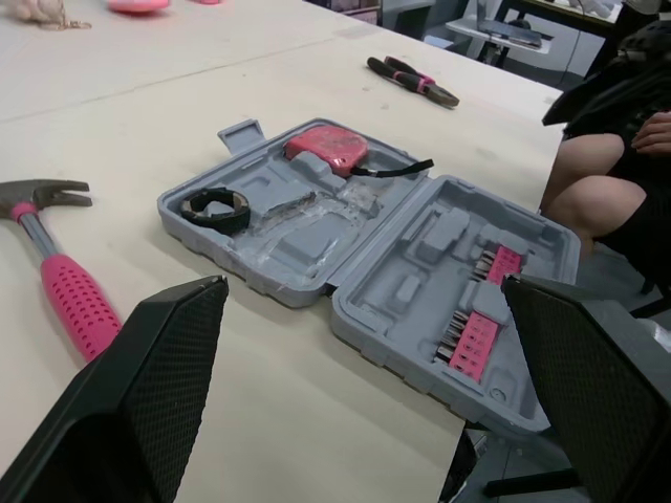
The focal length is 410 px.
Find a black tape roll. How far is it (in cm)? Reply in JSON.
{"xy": [232, 222], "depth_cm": 25.6}
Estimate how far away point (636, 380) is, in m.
0.058
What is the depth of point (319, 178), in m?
0.323
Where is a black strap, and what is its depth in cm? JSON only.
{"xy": [360, 172], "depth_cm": 33.9}
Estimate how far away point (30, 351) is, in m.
0.185
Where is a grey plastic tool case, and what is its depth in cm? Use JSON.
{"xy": [396, 243], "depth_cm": 27.3}
